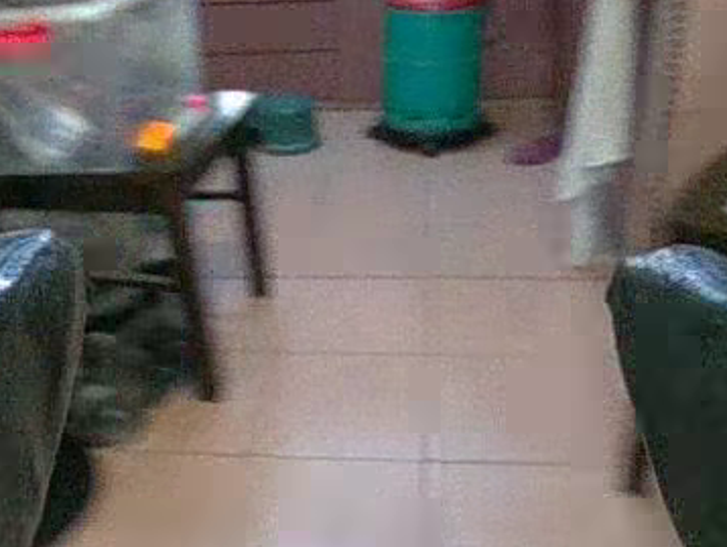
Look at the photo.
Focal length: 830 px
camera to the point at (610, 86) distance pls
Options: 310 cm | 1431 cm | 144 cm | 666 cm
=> 144 cm
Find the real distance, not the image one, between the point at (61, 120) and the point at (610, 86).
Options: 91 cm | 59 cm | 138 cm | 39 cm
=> 91 cm
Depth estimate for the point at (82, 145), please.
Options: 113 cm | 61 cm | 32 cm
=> 113 cm
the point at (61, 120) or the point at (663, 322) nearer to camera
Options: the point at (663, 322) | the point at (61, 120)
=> the point at (663, 322)
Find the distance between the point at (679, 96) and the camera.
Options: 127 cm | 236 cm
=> 127 cm
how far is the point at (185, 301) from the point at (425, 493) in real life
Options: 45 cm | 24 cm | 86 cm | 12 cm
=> 45 cm
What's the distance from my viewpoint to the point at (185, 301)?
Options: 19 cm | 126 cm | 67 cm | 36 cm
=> 126 cm
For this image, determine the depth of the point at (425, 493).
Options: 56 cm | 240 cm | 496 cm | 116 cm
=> 116 cm
